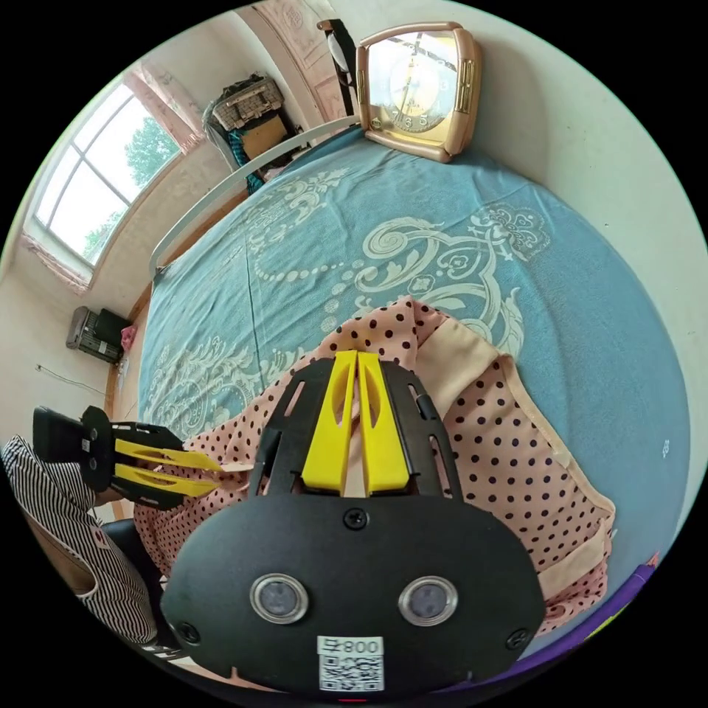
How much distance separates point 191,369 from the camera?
1.164 feet

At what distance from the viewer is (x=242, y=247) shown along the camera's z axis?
43.8 cm

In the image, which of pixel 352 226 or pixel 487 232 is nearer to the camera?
pixel 487 232

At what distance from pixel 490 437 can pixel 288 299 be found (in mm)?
338

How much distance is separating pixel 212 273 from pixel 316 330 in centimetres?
42.3

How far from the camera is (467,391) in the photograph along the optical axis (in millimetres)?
196

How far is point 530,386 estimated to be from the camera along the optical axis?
0.578 feet

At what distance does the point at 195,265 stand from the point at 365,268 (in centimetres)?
60.6

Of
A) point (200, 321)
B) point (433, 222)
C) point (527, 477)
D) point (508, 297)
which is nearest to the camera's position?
point (527, 477)

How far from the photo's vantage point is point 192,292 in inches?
17.89

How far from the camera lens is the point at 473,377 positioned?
0.189 metres

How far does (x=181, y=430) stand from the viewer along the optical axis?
31.3 cm

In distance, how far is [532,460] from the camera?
0.494ft

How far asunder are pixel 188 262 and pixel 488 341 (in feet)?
2.914

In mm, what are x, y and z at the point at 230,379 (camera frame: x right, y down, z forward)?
(-215, 32, 310)

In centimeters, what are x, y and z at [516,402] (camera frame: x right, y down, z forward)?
(16.7, 4.4, 17.6)

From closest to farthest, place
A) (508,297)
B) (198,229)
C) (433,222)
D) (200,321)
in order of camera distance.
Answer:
(508,297)
(433,222)
(200,321)
(198,229)

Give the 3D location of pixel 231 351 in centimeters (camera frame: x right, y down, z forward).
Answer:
(-22.6, -1.6, 32.9)

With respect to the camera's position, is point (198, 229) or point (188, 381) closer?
point (188, 381)

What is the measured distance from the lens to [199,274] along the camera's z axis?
1.561 ft

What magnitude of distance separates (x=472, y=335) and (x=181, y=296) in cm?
73.5

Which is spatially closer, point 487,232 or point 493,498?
point 493,498

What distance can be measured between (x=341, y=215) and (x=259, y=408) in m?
0.380
